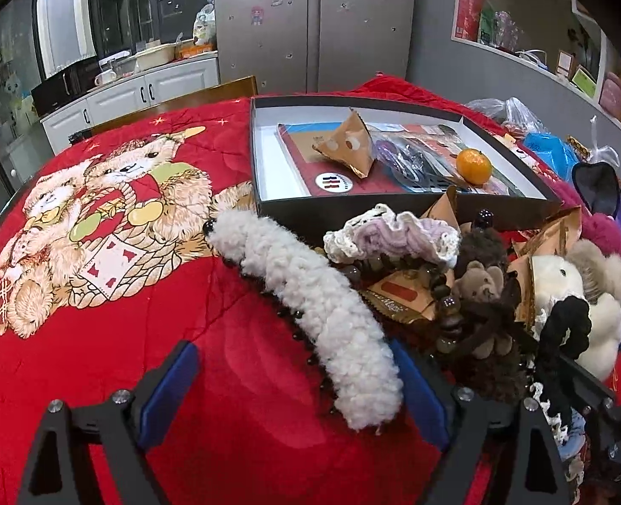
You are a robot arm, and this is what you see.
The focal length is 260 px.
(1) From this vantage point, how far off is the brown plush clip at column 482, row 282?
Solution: From the viewpoint of this photo, the brown plush clip at column 482, row 282 is 0.089m away.
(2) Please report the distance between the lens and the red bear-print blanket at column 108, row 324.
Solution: Along the camera's viewing axis, the red bear-print blanket at column 108, row 324 is 0.113m out.
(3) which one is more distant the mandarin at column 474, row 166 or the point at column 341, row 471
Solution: Between the mandarin at column 474, row 166 and the point at column 341, row 471, the more distant from the lens is the mandarin at column 474, row 166.
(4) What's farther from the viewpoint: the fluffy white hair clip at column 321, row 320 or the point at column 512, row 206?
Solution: From the camera's viewpoint, the farther of the fluffy white hair clip at column 321, row 320 and the point at column 512, row 206 is the point at column 512, row 206.
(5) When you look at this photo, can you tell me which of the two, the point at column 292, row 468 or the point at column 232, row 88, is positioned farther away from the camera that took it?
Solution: Between the point at column 292, row 468 and the point at column 232, row 88, the more distant from the lens is the point at column 232, row 88.
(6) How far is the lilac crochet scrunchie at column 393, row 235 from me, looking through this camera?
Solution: Relative to the camera, the lilac crochet scrunchie at column 393, row 235 sits at a depth of 0.098m.
